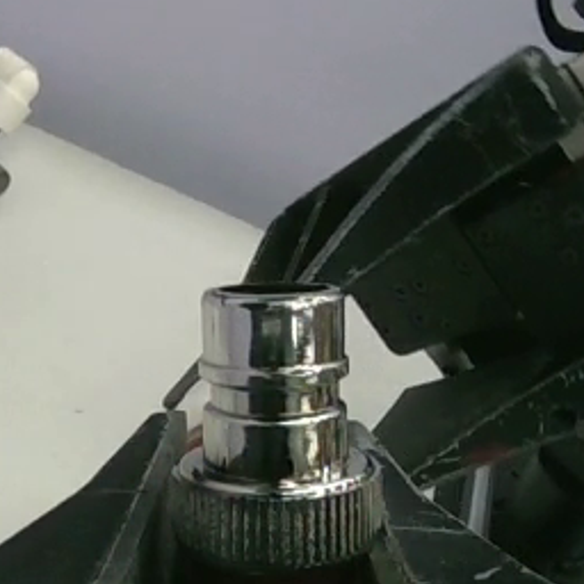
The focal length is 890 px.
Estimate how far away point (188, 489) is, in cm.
10.9
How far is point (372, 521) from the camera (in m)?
0.102
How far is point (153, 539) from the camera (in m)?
0.103
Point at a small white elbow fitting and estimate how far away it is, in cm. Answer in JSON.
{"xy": [14, 83], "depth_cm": 71.1}
